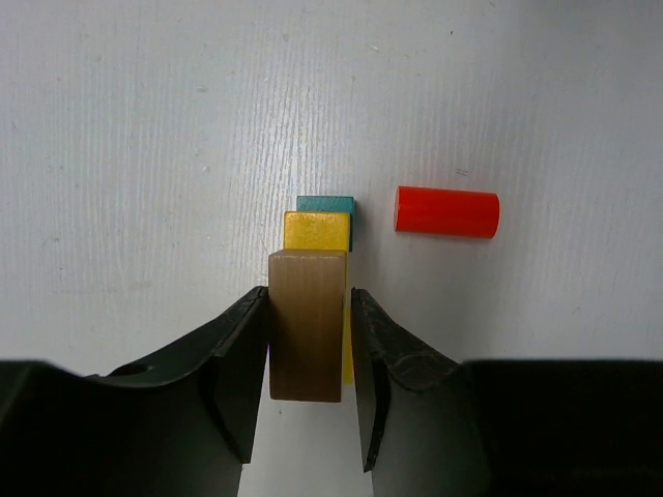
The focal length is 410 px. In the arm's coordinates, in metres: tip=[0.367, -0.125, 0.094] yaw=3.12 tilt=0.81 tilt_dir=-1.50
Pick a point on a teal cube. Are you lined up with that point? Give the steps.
Teal cube: at (318, 201)
Where the gripper would land, going straight down: (309, 298)
Gap right in the image ≈ -0.003 m
Gap up in the image ≈ 0.038 m
Image right, in the arm's axes = (cos(yaw), sin(yaw)) = (cos(3.12), sin(3.12)) = (-1.000, 0.022)
Image up, in the arm's axes = (-sin(yaw), cos(yaw)) = (-0.022, -1.000)
Move = gap right × image right + gap up × image up = -0.003 × (-1.000, 0.022) + 0.038 × (-0.022, -1.000) = (0.002, -0.038) m
Target = tip + move = (0.367, -0.125) + (0.002, -0.038) = (0.369, -0.163) m
Distance to move = √(0.002² + (-0.038)²) = 0.038 m
Lined up (within 0.02 m)? 0.038 ≥ 0.02, so no
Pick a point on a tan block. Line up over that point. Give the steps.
Tan block: at (307, 279)
Where the gripper would land, going straight down: (309, 298)
Gap right in the image ≈ 0.002 m
Gap up in the image ≈ 0.009 m
Image right, in the arm's axes = (cos(yaw), sin(yaw)) = (cos(3.12), sin(3.12)) = (-1.000, 0.022)
Image up, in the arm's axes = (-sin(yaw), cos(yaw)) = (-0.022, -1.000)
Move = gap right × image right + gap up × image up = 0.002 × (-1.000, 0.022) + 0.009 × (-0.022, -1.000) = (-0.002, -0.009) m
Target = tip + move = (0.367, -0.125) + (-0.002, -0.009) = (0.365, -0.134) m
Distance to move = √((-0.002)² + (-0.009)²) = 0.009 m
Already lined up (within 0.02 m)? 0.009 < 0.02, so yes
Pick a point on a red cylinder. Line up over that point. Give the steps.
Red cylinder: at (454, 212)
Where the gripper would land, going straight down: (309, 298)
Gap right in the image ≈ 0.064 m
Gap up in the image ≈ 0.032 m
Image right, in the arm's axes = (cos(yaw), sin(yaw)) = (cos(3.12), sin(3.12)) = (-1.000, 0.022)
Image up, in the arm's axes = (-sin(yaw), cos(yaw)) = (-0.022, -1.000)
Move = gap right × image right + gap up × image up = 0.064 × (-1.000, 0.022) + 0.032 × (-0.022, -1.000) = (-0.065, -0.031) m
Target = tip + move = (0.367, -0.125) + (-0.065, -0.031) = (0.302, -0.156) m
Distance to move = √((-0.065)² + (-0.031)²) = 0.072 m
Already lined up (within 0.02 m)? 0.072 ≥ 0.02, so no
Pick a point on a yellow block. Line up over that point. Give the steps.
Yellow block: at (309, 230)
Where the gripper would land, going straight down: (309, 298)
Gap right in the image ≈ -0.002 m
Gap up in the image ≈ 0.024 m
Image right, in the arm's axes = (cos(yaw), sin(yaw)) = (cos(3.12), sin(3.12)) = (-1.000, 0.022)
Image up, in the arm's axes = (-sin(yaw), cos(yaw)) = (-0.022, -1.000)
Move = gap right × image right + gap up × image up = -0.002 × (-1.000, 0.022) + 0.024 × (-0.022, -1.000) = (0.001, -0.024) m
Target = tip + move = (0.367, -0.125) + (0.001, -0.024) = (0.368, -0.149) m
Distance to move = √(0.001² + (-0.024)²) = 0.024 m
Already lined up (within 0.02 m)? 0.024 ≥ 0.02, so no
